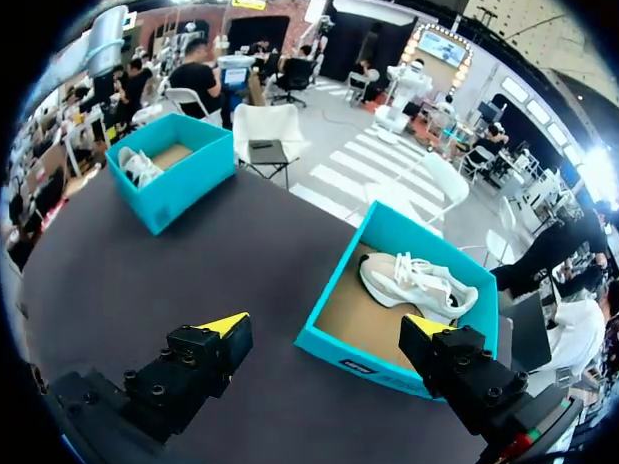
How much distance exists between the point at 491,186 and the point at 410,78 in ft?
9.814

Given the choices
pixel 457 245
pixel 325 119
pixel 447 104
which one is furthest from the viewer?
pixel 447 104

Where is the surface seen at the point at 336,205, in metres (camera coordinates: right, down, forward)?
(0.229, -0.228, 1.786)

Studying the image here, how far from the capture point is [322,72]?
484.1cm

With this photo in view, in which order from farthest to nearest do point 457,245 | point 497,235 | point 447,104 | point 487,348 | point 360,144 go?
point 447,104 → point 360,144 → point 457,245 → point 497,235 → point 487,348

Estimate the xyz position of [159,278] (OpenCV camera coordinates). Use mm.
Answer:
(-329, 95, 365)

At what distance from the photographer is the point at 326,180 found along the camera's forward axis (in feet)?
6.542

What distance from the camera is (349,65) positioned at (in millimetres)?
4425

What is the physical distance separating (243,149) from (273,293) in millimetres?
1271

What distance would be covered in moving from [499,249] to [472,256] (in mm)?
520

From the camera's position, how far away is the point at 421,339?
82mm

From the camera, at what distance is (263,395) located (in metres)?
0.277

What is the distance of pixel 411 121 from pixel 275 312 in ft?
16.843

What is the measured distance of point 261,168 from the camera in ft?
6.253

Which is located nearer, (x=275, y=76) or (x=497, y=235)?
(x=497, y=235)

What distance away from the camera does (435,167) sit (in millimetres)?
1120

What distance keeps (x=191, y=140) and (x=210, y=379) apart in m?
0.758

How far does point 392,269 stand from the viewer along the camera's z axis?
391 millimetres

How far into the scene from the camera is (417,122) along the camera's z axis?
13.441ft

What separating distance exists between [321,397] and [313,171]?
1975 mm

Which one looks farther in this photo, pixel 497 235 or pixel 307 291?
pixel 497 235

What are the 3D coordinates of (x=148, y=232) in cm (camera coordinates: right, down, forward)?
(-41.3, -0.4, 42.4)

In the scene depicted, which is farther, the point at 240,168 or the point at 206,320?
the point at 240,168
